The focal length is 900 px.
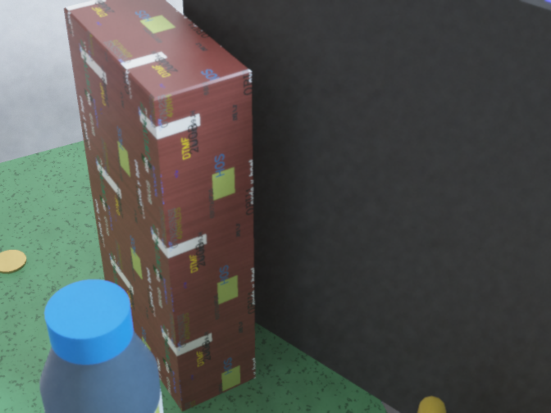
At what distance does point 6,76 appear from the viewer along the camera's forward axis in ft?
2.62

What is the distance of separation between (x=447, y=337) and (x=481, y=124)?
0.351 feet

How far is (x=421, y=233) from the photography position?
366mm

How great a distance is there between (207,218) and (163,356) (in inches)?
3.57

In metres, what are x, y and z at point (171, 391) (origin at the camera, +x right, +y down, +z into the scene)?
(-0.050, 0.090, 0.436)

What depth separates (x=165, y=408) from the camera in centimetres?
43.5

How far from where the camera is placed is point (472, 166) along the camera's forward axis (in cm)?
33.2

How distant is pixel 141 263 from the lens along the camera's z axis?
40.9 cm

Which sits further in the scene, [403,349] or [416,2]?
[403,349]

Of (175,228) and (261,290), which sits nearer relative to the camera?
(175,228)

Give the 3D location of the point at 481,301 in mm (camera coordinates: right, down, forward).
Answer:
(83, 38, 362)

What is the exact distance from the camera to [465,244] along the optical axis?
13.89 inches

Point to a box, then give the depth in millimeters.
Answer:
(170, 186), 351 millimeters

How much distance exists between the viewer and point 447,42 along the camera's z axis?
1.027ft

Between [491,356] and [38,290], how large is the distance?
0.837 ft

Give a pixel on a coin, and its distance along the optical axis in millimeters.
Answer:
(9,261), 515 millimeters

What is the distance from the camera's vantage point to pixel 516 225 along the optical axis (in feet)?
1.09

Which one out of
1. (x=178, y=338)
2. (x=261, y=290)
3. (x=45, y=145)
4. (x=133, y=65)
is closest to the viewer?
(x=133, y=65)

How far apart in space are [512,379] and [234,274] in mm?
126
